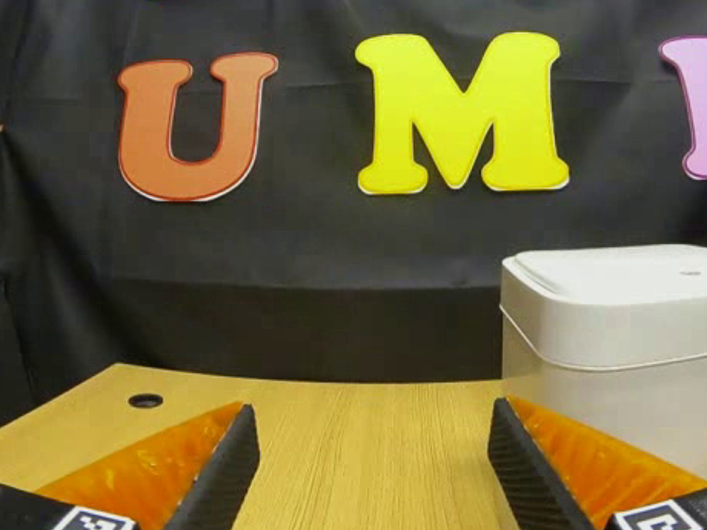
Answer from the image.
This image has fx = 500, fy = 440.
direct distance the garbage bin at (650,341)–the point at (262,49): 29.9 inches
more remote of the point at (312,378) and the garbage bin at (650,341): the point at (312,378)
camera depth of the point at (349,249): 28.7 inches
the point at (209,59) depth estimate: 29.7 inches
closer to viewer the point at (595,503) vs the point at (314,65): the point at (595,503)
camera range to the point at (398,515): 16.4 inches
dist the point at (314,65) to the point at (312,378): 22.4 inches
